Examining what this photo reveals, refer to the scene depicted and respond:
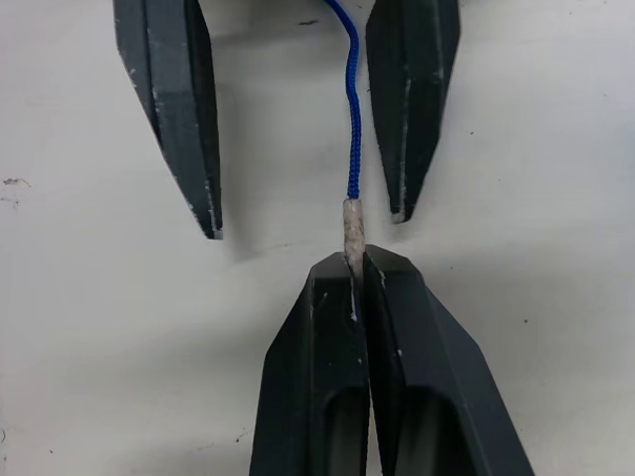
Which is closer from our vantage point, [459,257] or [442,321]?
[442,321]

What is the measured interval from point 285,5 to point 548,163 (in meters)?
0.089

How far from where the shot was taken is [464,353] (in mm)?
65

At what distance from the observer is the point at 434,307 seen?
0.237ft

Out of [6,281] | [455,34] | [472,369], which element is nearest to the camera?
[472,369]

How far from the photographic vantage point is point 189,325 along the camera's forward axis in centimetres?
10.2

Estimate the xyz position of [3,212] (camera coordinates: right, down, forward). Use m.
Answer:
(-0.087, -0.007, 0.112)

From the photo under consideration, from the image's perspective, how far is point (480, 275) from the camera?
0.338ft

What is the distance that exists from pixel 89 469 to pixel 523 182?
0.421 feet

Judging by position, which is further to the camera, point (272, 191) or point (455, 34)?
point (272, 191)

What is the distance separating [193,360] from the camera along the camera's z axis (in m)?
0.100

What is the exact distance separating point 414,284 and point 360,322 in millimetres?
15

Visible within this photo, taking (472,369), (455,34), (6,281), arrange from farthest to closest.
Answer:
(6,281)
(455,34)
(472,369)

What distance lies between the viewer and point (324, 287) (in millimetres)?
77

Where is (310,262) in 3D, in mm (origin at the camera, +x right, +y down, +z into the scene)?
(-2, 6, 105)

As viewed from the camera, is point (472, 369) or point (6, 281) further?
point (6, 281)

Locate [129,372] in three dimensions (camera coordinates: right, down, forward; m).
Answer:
(-0.046, 0.033, 0.100)

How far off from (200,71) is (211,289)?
5.1 centimetres

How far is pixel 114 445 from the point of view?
96 mm

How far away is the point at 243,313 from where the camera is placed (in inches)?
4.03

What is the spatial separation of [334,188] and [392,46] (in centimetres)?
3.7

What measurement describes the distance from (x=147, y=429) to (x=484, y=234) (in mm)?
95

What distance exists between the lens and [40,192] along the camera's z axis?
113mm
